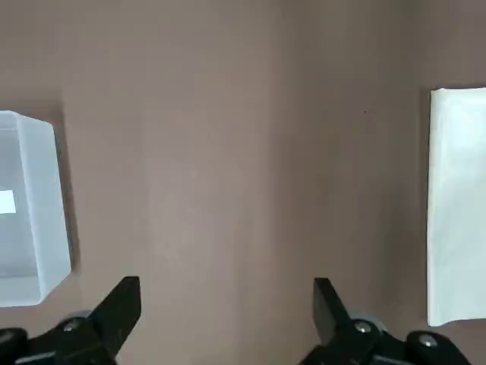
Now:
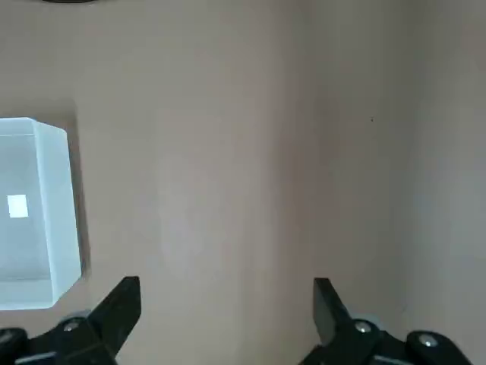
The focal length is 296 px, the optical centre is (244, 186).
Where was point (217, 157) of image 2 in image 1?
[207, 150]
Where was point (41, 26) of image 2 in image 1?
[23, 16]
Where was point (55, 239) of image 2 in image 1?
[41, 235]
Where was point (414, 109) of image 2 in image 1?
[409, 100]
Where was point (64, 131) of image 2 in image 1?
[51, 126]
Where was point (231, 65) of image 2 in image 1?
[221, 55]
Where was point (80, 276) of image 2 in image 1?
[70, 272]
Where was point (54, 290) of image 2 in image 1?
[41, 286]
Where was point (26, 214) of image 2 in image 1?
[13, 210]
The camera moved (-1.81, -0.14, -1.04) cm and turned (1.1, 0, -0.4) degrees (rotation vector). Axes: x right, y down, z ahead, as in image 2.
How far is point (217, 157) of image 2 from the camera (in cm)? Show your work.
Match in image 1: (207, 150)
Lens distortion: small
Without the rotation = (207, 150) rotated by (-1.1, 0, 0.4) degrees = (207, 155)
Shift in x = 207 - 217 = -10 px
Pixels from centre = 207 - 244 = -37 px
Depth = (focal length × move right - pixels from centre × move ahead) / shift = (296 × (-1.81) - (-37) × (-1.04)) / (-10) = (-535.76 - 38.48) / (-10) = -574.24 / (-10) = 57.4 cm
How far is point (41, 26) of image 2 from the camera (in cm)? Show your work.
Match in image 1: (23, 16)
Lens distortion: small
Without the rotation = (23, 16) rotated by (-1.1, 0, 0.4) degrees = (27, 22)
Shift in x = 27 - 41 = -14 px
Pixels from centre = 27 - 244 = -217 px
Depth = (focal length × move right - pixels from centre × move ahead) / shift = (296 × (-1.81) - (-217) × (-1.04)) / (-14) = (-535.76 - 225.68) / (-14) = -761.44 / (-14) = 54.4 cm
